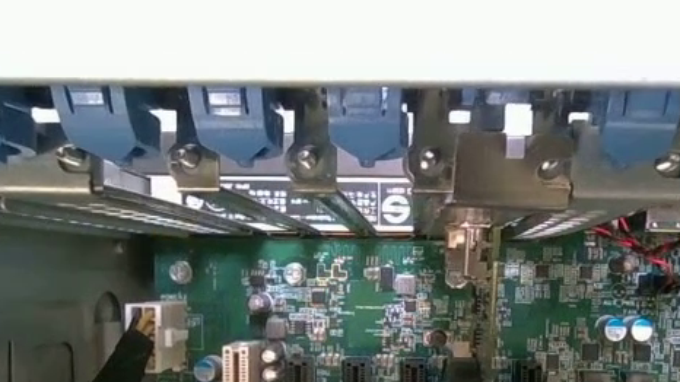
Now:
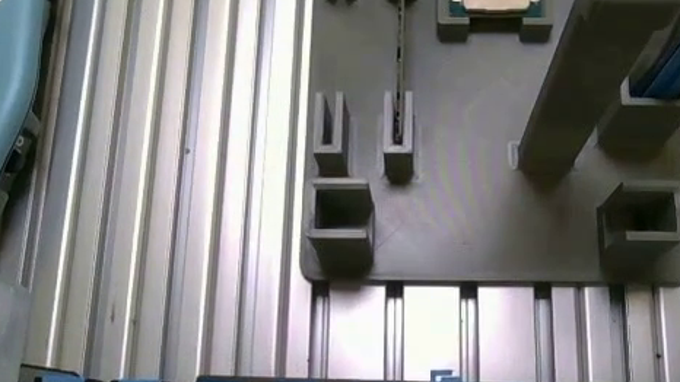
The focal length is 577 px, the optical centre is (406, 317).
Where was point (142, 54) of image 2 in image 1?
out of view
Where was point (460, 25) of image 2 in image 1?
out of view
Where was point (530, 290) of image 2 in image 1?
hidden
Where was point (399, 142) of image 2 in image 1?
out of view
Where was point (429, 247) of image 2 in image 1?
out of view
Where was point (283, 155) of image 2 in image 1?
out of view
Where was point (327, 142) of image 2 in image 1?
out of view
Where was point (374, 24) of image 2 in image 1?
out of view
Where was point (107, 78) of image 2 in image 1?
out of view
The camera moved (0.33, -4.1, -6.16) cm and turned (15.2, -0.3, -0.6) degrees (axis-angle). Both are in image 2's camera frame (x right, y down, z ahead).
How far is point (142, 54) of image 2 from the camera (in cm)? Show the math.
In image 1: out of view, so can't triangulate
Depth by eye ≈ 33.5 cm
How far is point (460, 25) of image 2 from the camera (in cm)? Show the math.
In image 1: out of view, so can't triangulate
Depth by eye ≈ 31.7 cm
